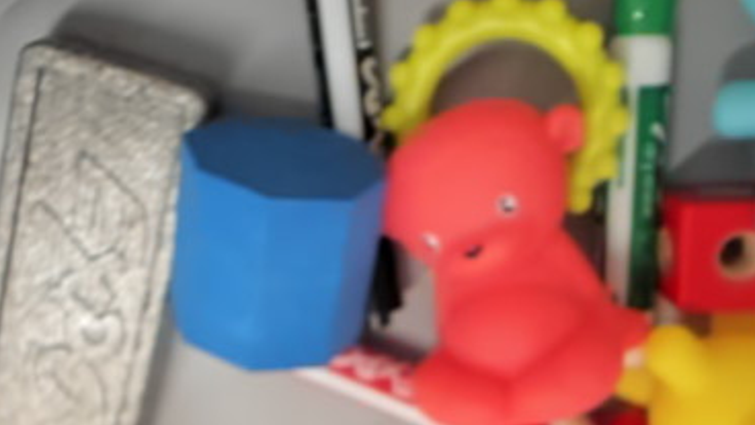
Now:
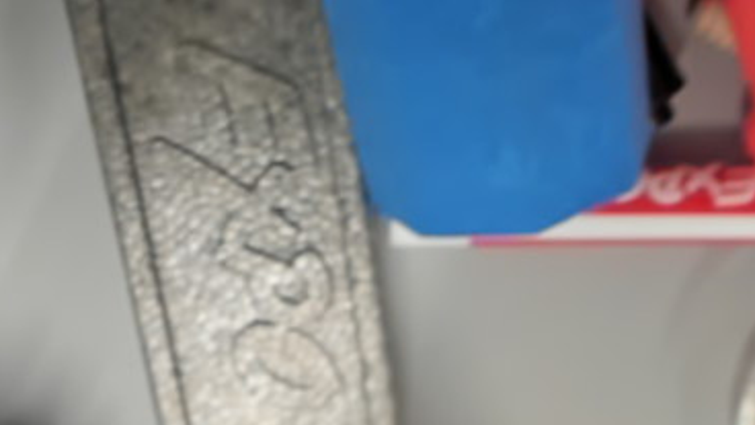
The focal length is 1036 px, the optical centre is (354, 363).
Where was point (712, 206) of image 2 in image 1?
[391, 391]
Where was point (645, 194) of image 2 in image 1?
[352, 366]
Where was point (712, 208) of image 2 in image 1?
[390, 392]
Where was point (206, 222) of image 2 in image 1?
[52, 267]
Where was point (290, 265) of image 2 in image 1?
[99, 318]
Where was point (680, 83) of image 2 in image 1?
[400, 305]
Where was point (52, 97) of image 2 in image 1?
out of view
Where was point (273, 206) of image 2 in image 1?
[103, 276]
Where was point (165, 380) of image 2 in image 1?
out of view
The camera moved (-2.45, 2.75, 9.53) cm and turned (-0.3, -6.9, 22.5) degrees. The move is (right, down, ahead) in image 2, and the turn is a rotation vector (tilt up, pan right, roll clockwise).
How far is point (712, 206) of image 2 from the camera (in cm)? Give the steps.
Same point in image 1: (391, 391)
Lens distortion: small
Corrected for the turn = (391, 391) rotated by (0.3, 6.9, -22.5) degrees = (521, 345)
Parallax in x = 521 - 712 = -191 px
Pixels from centre = 521 - 354 = 167 px
Depth = (focal length · move right - pixels from centre · move ahead) / parallax = (1036 · (-2.45) - 167 · 9.53) / (-191) = (-2538.2 - 1591.51) / (-191) = -4129.71 / (-191) = 21.6 cm
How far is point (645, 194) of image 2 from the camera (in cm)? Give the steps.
Same point in image 1: (352, 366)
Lens distortion: small
Corrected for the turn = (352, 366) rotated by (0.3, 6.9, -22.5) degrees = (474, 337)
Parallax in x = 474 - 645 = -171 px
Pixels from centre = 474 - 354 = 120 px
Depth = (focal length · move right - pixels from centre · move ahead) / parallax = (1036 · (-2.45) - 120 · 9.53) / (-171) = (-2538.2 - 1143.6) / (-171) = -3681.8 / (-171) = 21.5 cm
